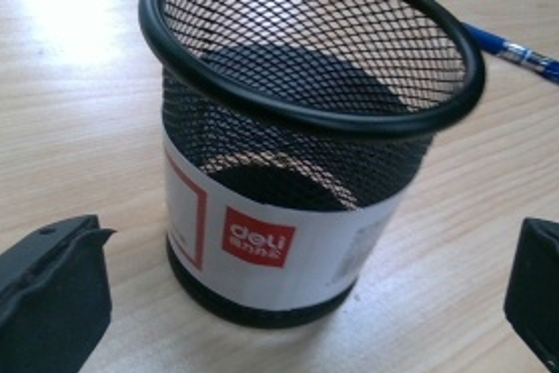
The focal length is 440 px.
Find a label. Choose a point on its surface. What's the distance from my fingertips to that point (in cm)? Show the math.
Where the fingertips would meet: pixel (320, 265), depth ~ 11.2 cm
Label: pixel (275, 255), depth ~ 12.9 cm
Ahead = object depth - fingertip depth = 12.9 - 11.2 = 1.7 cm
Right of the fingertips ~ -1.2 cm
Down from the fingertips ~ -0.2 cm
Straight-line distance = sqrt(ahead**2 + right**2 + down**2) = sqrt(1.7**2 + (-1.2)**2 + (-0.2)**2) = 2.1 cm
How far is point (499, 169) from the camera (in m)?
0.250
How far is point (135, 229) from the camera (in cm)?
18.3
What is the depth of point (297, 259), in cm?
13.0
